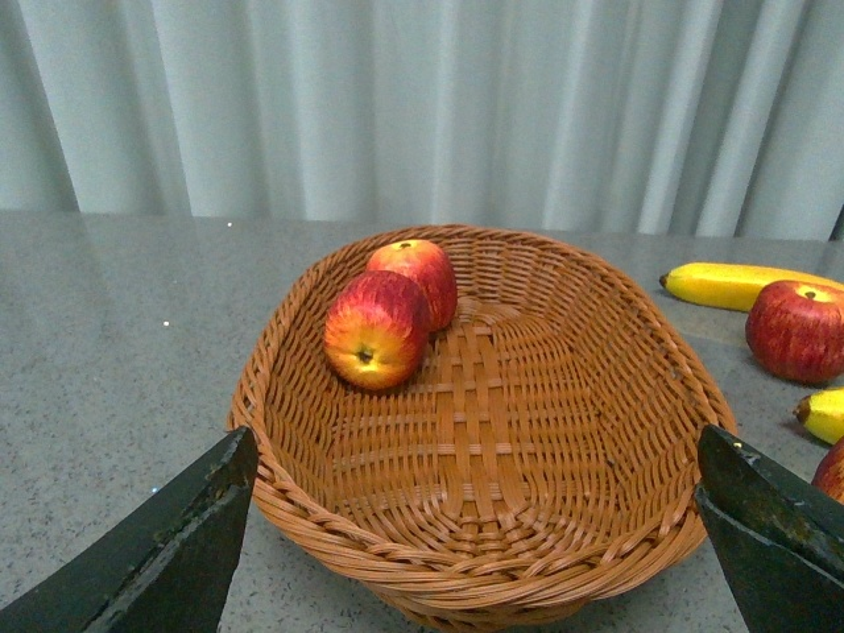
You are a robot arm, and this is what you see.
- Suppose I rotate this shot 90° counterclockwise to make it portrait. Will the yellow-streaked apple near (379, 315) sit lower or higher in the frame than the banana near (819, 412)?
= lower
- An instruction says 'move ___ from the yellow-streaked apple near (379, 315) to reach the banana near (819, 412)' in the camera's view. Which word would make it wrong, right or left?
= left
